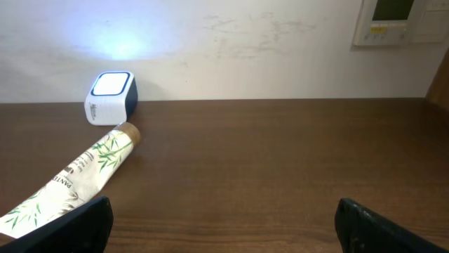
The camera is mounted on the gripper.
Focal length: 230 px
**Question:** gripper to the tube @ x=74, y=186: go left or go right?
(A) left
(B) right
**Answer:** A

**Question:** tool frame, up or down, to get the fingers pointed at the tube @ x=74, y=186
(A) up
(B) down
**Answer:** B

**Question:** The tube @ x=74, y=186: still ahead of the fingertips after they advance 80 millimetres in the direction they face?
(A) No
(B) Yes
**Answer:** B

